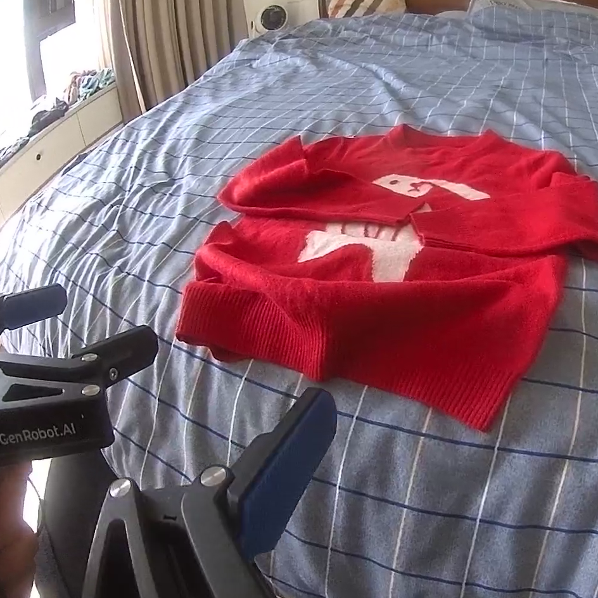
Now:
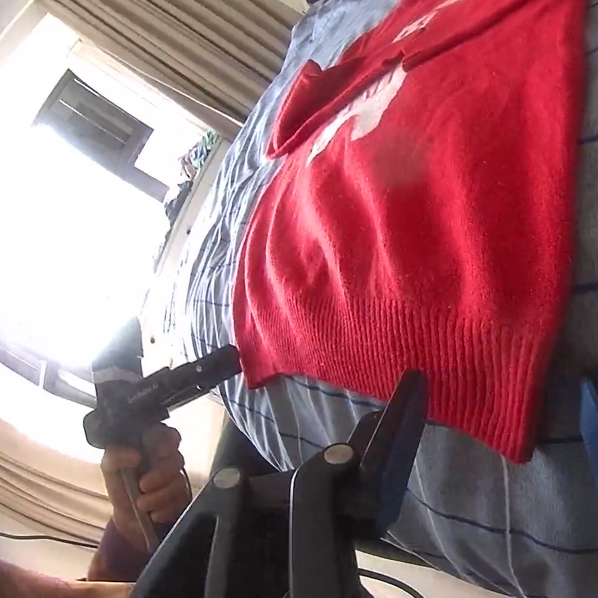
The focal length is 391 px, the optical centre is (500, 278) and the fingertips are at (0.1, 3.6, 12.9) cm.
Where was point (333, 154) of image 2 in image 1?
[342, 278]
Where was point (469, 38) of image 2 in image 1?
[477, 253]
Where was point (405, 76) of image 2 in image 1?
[419, 250]
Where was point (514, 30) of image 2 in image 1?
[513, 274]
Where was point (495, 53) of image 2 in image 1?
[496, 283]
